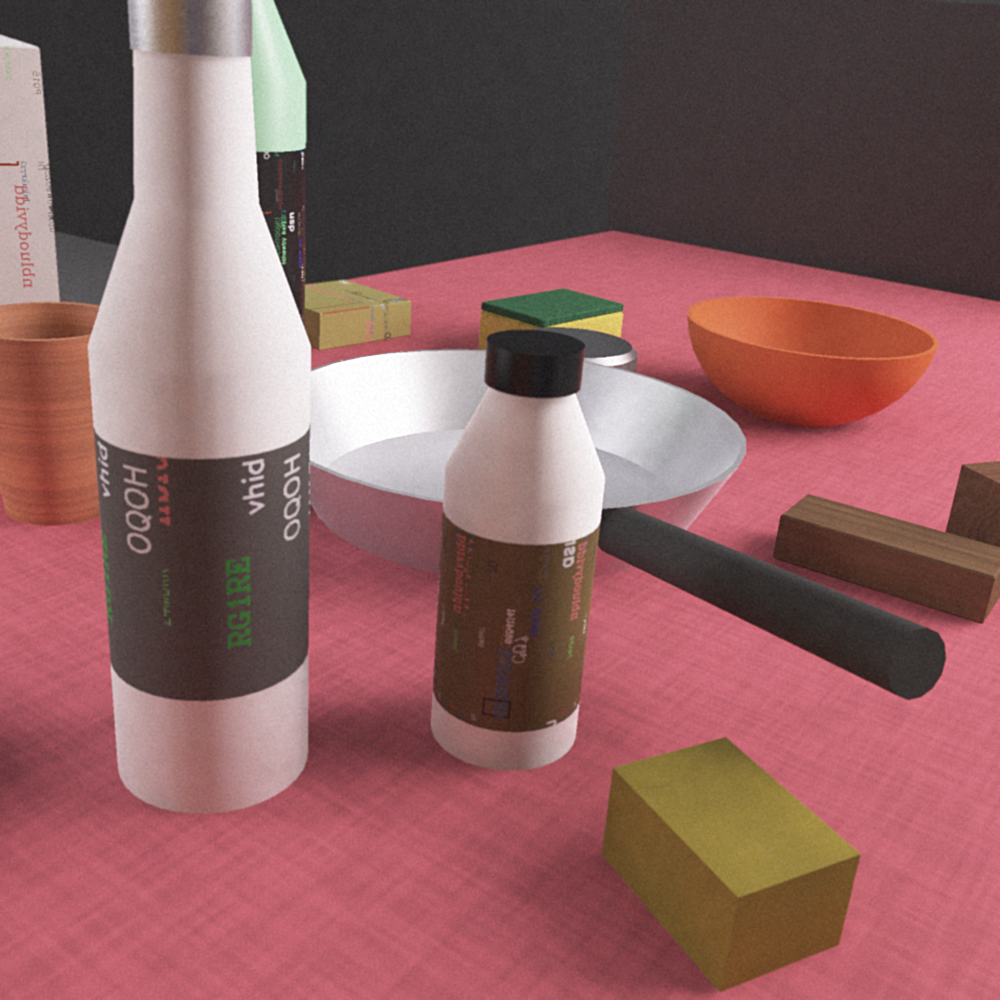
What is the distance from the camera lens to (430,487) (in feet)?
1.920

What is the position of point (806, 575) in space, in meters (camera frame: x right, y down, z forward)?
(0.142, 0.035, 0.529)

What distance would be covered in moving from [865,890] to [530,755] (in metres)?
0.110

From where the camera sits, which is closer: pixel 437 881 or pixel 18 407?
pixel 437 881

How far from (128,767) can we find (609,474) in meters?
0.336

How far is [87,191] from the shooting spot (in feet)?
14.369

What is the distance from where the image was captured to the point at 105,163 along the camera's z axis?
4282 millimetres

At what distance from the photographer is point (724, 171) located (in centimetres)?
129.2

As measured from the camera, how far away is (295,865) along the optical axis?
32.7 centimetres

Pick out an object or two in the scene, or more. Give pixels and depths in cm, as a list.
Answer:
- bottle (202, 437): 29.9 cm

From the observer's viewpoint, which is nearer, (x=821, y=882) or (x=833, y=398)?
(x=821, y=882)

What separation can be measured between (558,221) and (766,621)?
10.146 ft

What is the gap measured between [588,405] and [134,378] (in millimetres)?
401

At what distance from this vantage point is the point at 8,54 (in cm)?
53.8

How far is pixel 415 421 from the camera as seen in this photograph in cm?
66.1

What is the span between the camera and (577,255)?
1.230 meters

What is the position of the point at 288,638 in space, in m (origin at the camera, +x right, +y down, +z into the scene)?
(-0.063, 0.041, 0.339)
